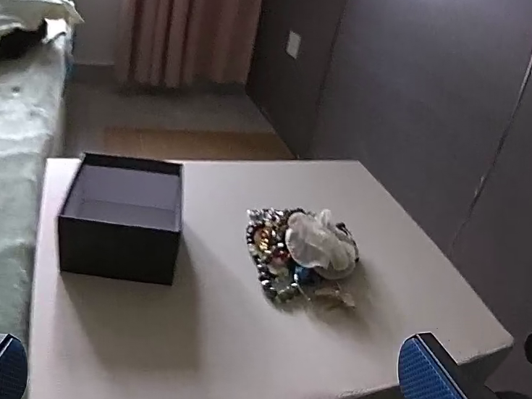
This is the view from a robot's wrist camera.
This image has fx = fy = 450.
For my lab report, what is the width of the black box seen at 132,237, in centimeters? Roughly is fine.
It measures about 11 cm.
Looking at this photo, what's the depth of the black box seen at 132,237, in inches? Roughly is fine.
14 in or so.
